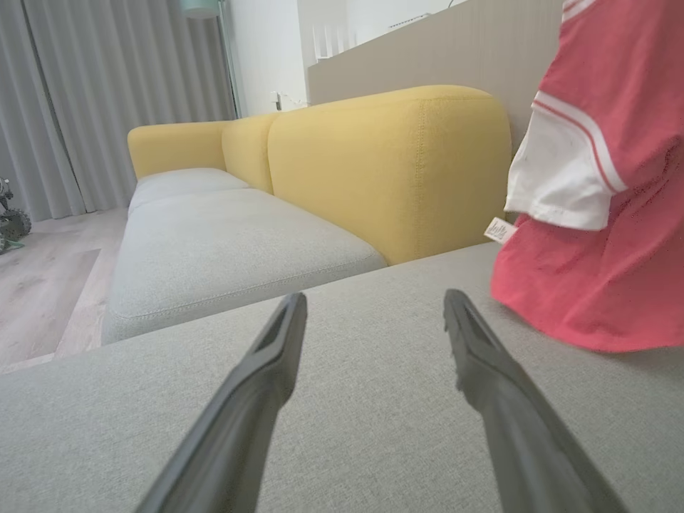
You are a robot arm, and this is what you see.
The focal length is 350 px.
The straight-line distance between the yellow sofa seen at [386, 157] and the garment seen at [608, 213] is 1.7 ft.
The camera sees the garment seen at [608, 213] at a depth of 1.0 ft.
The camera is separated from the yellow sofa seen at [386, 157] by 2.6 ft.
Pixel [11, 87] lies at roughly 9.0 ft from the camera.
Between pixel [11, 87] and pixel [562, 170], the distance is 12.6 ft.
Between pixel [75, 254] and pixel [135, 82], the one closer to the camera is pixel [75, 254].
